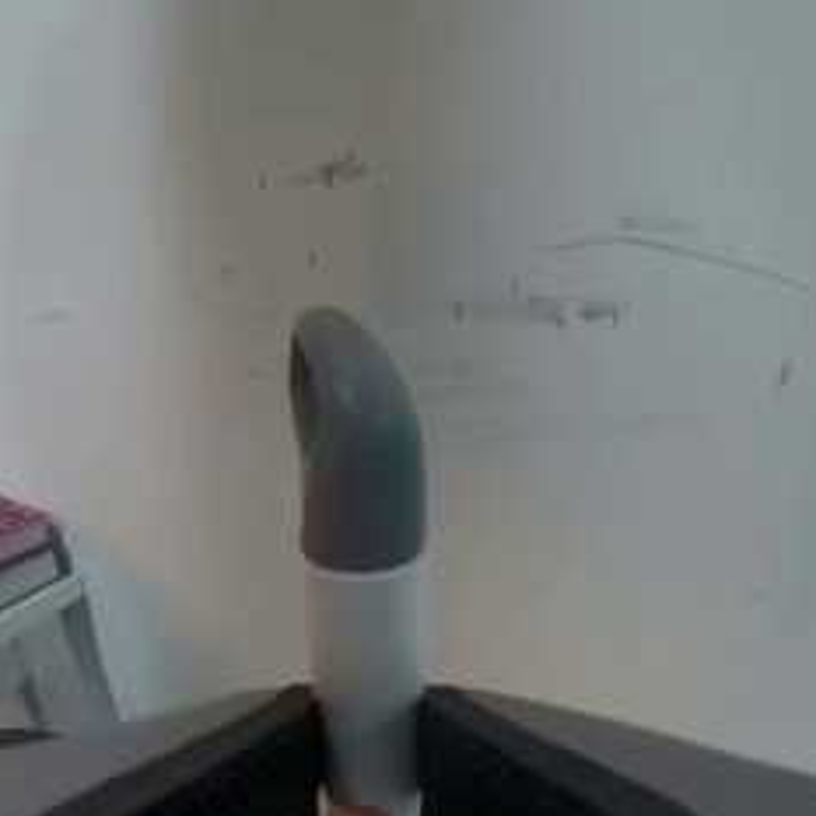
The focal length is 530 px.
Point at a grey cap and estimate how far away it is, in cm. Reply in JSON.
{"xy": [355, 422], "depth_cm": 9.1}
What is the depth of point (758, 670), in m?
0.24
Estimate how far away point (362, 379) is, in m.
0.09
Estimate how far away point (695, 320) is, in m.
0.22
